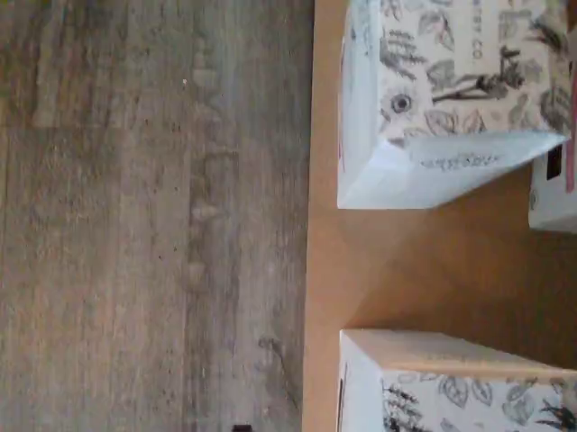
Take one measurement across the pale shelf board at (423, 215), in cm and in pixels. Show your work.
True size ≈ 14.4 cm
Opposite edges: (308, 215), (526, 215)
Size in pixels = 526 - 308 = 218 px
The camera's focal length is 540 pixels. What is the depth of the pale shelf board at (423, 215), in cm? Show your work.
Depth = focal length · true size / size in pixels = 540 · 14.4 / 218 = 35.7 cm
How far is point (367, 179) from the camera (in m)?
0.24
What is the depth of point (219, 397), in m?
0.42
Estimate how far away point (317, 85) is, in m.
0.37
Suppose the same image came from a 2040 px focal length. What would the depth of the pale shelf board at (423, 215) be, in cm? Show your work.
Depth = focal length · true size / size in pixels = 2040 · 14.4 / 218 = 134.8 cm
